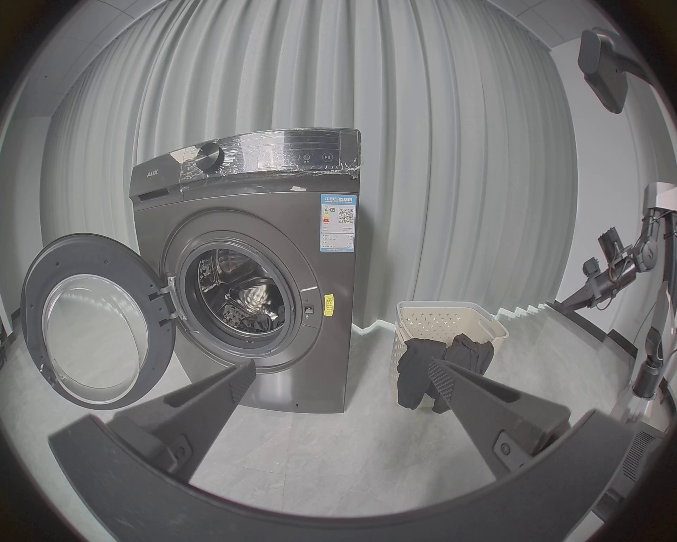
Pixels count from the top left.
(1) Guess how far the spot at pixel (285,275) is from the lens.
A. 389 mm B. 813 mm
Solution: A
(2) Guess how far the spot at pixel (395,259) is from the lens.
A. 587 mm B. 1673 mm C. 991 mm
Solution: C
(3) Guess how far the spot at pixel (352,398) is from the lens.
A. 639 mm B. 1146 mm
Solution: A
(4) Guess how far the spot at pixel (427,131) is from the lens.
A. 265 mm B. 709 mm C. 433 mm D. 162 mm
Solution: B
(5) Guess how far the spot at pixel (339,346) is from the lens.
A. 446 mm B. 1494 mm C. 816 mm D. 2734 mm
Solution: A
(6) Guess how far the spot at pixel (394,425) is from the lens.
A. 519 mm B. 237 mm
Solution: A
